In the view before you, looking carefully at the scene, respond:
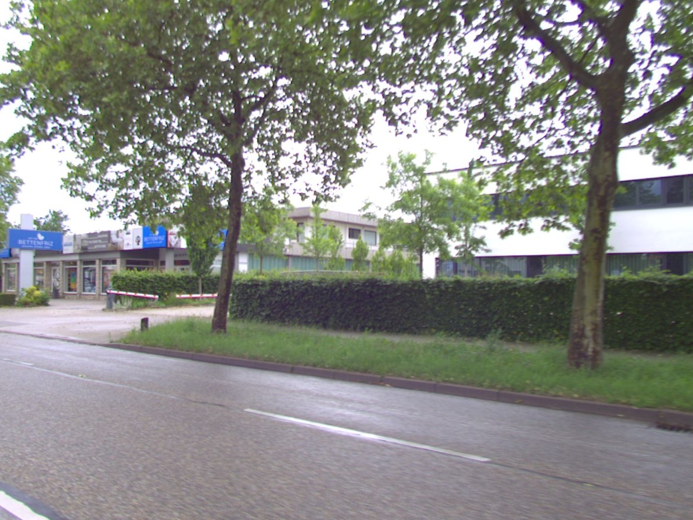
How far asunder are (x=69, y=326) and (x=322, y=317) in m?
9.84

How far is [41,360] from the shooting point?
11.2 m

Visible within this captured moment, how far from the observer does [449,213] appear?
22031 millimetres

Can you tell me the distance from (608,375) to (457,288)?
261 inches

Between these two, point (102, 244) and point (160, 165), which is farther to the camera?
point (102, 244)

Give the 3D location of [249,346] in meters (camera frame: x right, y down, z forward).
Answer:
(-2.18, 1.87, 12.33)

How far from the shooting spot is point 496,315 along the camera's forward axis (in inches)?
585

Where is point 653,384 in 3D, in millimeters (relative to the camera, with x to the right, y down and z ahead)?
(4411, 1751, 8526)

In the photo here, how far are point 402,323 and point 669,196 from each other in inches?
671

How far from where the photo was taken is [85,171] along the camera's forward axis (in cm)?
1577

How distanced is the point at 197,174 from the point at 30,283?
23768 millimetres

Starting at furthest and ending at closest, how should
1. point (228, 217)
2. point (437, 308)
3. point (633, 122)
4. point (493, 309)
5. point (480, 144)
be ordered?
point (228, 217)
point (437, 308)
point (493, 309)
point (480, 144)
point (633, 122)

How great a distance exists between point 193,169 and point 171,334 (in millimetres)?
5816

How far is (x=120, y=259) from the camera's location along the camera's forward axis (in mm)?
39992

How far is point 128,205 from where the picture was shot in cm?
1680

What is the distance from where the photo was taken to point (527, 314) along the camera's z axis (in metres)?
14.6

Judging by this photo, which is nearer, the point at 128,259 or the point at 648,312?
the point at 648,312

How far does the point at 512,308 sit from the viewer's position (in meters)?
14.7

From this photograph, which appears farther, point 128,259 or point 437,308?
point 128,259

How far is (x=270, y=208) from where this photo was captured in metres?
18.1

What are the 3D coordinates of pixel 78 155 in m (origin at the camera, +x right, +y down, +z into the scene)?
(-6.91, -2.61, 13.92)

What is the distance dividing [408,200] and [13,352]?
42.9 feet

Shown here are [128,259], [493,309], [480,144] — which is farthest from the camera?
[128,259]
